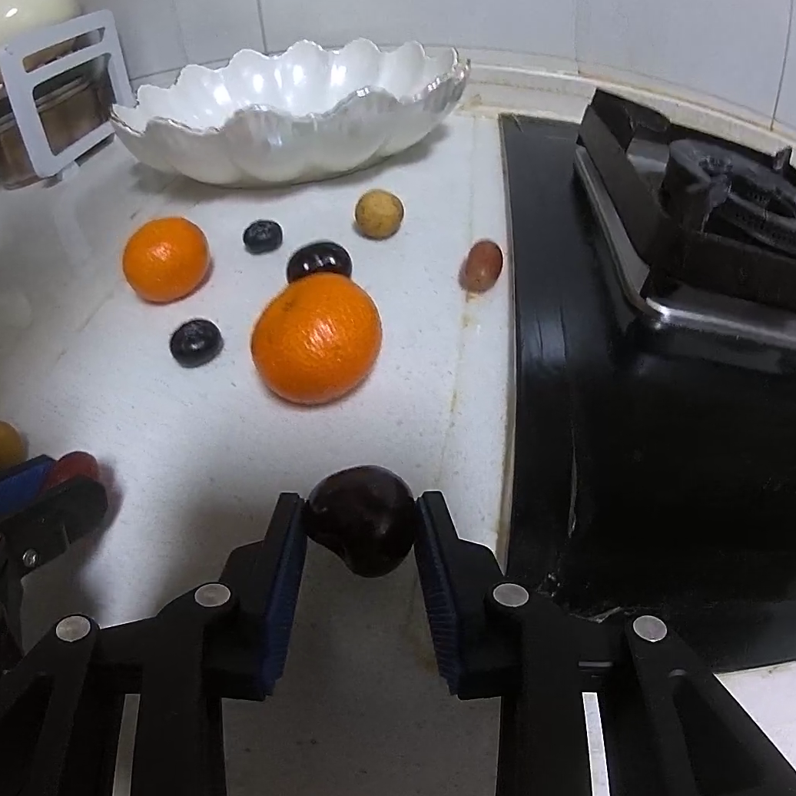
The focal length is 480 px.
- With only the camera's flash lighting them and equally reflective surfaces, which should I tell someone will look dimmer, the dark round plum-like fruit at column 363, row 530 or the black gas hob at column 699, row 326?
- The black gas hob.
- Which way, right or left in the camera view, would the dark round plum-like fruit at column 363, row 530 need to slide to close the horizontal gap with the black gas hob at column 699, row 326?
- Right.
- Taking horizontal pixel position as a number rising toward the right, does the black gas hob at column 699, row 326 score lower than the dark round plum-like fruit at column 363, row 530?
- No.
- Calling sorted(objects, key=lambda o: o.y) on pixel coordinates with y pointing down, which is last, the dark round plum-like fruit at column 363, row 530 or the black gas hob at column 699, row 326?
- The dark round plum-like fruit.
